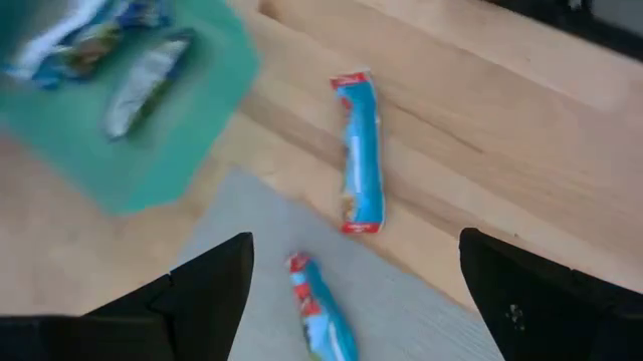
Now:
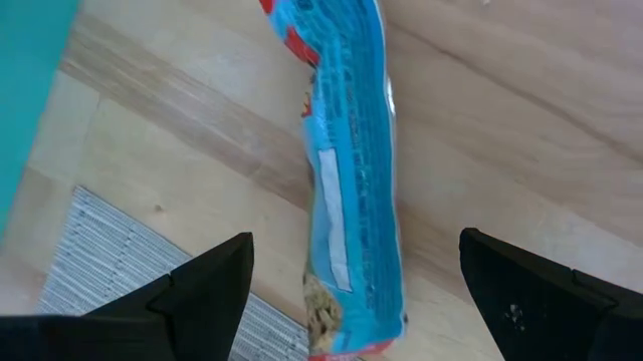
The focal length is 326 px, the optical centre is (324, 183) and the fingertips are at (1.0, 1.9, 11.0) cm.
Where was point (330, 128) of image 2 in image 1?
[356, 129]
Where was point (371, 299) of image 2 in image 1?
[370, 200]
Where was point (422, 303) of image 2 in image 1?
[393, 217]
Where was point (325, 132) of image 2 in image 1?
[354, 130]
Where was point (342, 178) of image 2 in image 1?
[360, 147]
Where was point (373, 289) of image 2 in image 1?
[371, 196]
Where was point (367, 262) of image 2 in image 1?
[369, 183]
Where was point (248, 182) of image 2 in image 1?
[316, 159]
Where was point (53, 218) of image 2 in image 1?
[216, 178]
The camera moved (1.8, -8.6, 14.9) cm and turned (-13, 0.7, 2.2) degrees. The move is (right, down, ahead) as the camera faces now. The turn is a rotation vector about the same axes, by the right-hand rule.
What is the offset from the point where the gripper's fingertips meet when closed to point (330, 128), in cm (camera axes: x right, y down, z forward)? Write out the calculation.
Same point in image 1: (356, 129)
Lens distortion: small
Without the rotation = (356, 129) rotated by (13, -0.7, -2.2) degrees = (350, 47)
Shift in y = 47 - 128 = -81 px
Pixels from centre = 47 - 183 = -136 px
Depth = (focal length * move down - pixels from centre * move ahead) / shift = (326 * (-8.6) - (-136) * 14.9) / (-81) = (-2803.6 - (-2026.4)) / (-81) = -777.2 / (-81) = 9.6 cm
Right of the camera = (x - centre x) * depth / focal length = (330 - 324) * 9.6 / 326 = 0.2 cm
Down from the camera = (y - centre y) * depth / focal length = (128 - 183) * 9.6 / 326 = -1.6 cm
From the fingertips = (right, down, depth) - fingertips = (0.2, -1.6, 9.6) - (1.0, 1.9, 11.0) = (-0.8, -3.5, -1.4) cm
Would the fingertips close on that exact spot? no
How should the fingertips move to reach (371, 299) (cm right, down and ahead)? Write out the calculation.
Same point in image 1: (370, 200)
Lens distortion: small
Without the rotation = (370, 200) rotated by (13, -0.7, -2.2) degrees = (366, 124)
Shift in y = 124 - 299 = -175 px
Pixels from centre = 124 - 183 = -59 px
Depth = (focal length * move down - pixels from centre * move ahead) / shift = (326 * (-8.6) - (-59) * 14.9) / (-175) = (-2803.6 - (-879.1)) / (-175) = -1924.5 / (-175) = 11.0 cm
Right of the camera = (x - centre x) * depth / focal length = (371 - 324) * 11.0 / 326 = 1.6 cm
Down from the camera = (y - centre y) * depth / focal length = (299 - 183) * 11.0 / 326 = 3.9 cm
From the fingertips = (right, down, depth) - fingertips = (1.6, 3.9, 11.0) - (1.0, 1.9, 11.0) = (0.6, 2.0, 0.0) cm
Would the fingertips close on that exact spot? no
